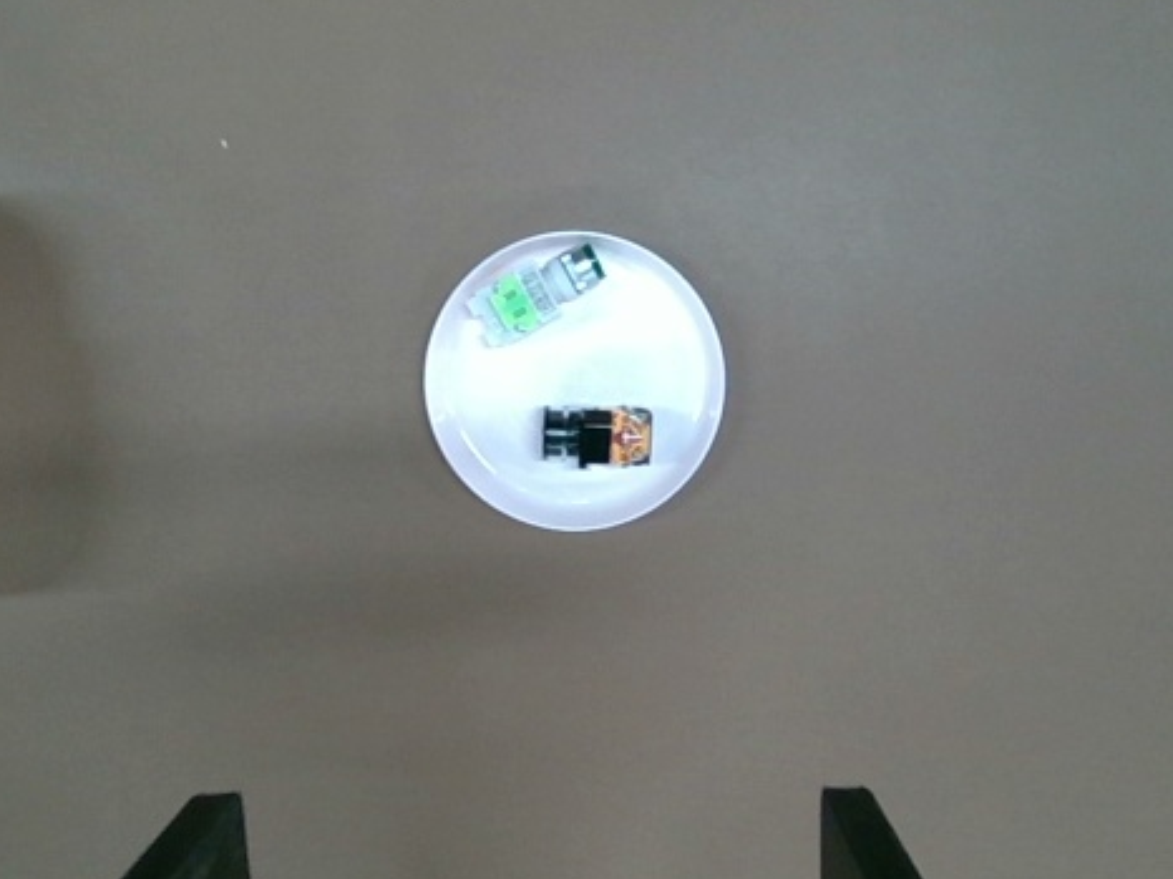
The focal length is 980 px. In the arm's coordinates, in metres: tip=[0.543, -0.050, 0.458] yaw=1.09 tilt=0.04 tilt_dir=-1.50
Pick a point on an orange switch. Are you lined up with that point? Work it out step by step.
Orange switch: pixel (602, 436)
Spot straight below the gripper: (600, 452)
Offset right in the image ≈ 0.002 m
Offset up in the image ≈ 0.009 m
Image right, in the arm's axes = (cos(yaw), sin(yaw)) = (cos(1.09), sin(1.09)) = (0.462, 0.887)
Image up, in the arm's axes = (-sin(yaw), cos(yaw)) = (-0.887, 0.462)
Move = offset right × image right + offset up × image up = 0.002 × (0.462, 0.887) + 0.009 × (-0.887, 0.462) = (-0.007, 0.006) m
Goal = tip + move = (0.543, -0.050) + (-0.007, 0.006) = (0.536, -0.044) m
Length of the move = √((-0.007)² + 0.006²) = 0.009 m
Lined up (within 0.02 m)? 0.009 < 0.02, so yes
